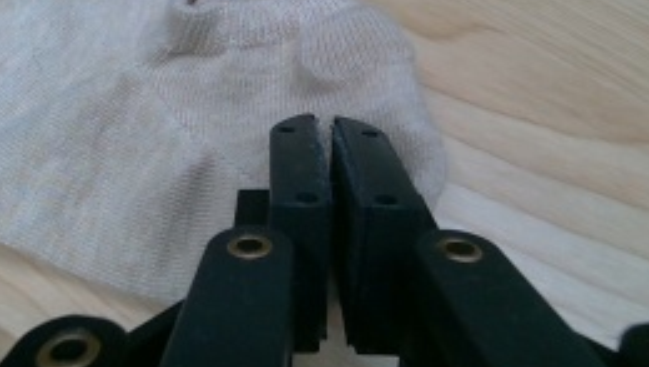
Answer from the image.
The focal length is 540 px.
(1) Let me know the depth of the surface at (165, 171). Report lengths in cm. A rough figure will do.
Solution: 9 centimeters
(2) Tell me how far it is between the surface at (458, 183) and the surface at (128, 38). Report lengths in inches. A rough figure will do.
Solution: 3 inches
